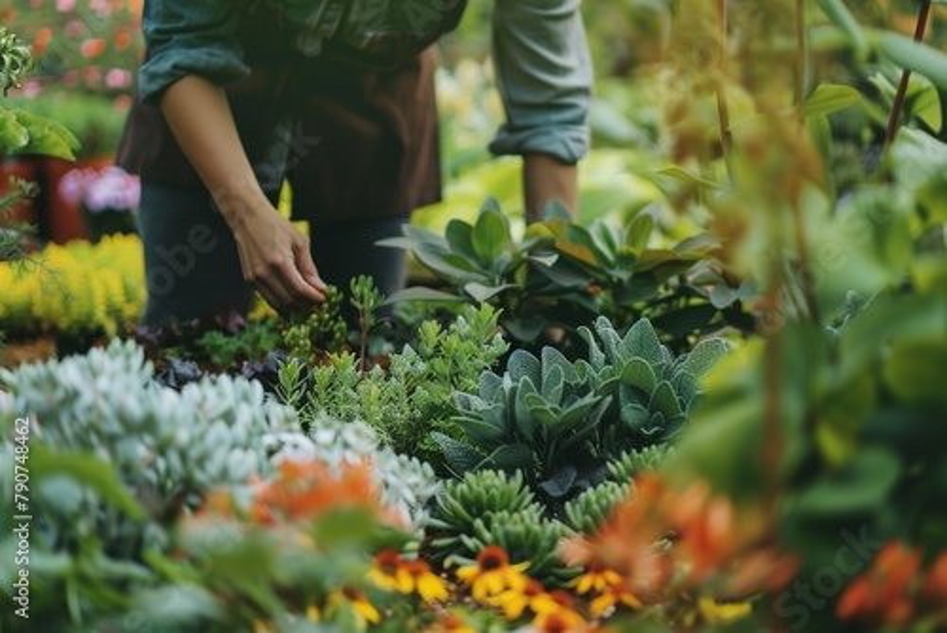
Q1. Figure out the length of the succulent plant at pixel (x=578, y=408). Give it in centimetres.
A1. 34.2 cm

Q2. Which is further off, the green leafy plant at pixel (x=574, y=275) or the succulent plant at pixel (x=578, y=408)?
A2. the green leafy plant

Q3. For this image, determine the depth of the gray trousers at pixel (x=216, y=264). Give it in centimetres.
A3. 284.0 cm

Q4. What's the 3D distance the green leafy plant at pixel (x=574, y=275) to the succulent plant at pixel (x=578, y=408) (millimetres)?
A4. 462 mm

